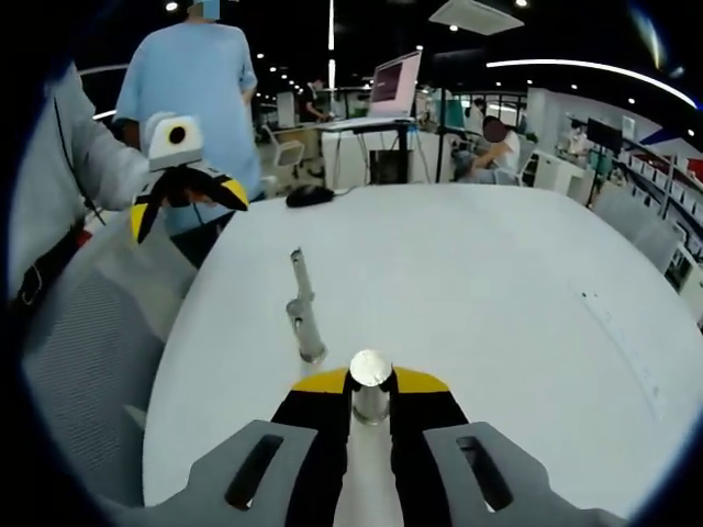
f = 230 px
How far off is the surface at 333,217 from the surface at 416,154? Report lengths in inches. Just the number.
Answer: 68
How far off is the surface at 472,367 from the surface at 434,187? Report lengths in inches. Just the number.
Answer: 20
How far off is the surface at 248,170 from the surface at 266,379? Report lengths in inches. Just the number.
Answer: 23
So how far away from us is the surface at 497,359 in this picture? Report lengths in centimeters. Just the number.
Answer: 19
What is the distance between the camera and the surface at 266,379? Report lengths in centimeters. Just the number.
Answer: 18
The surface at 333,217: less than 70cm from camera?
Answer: yes
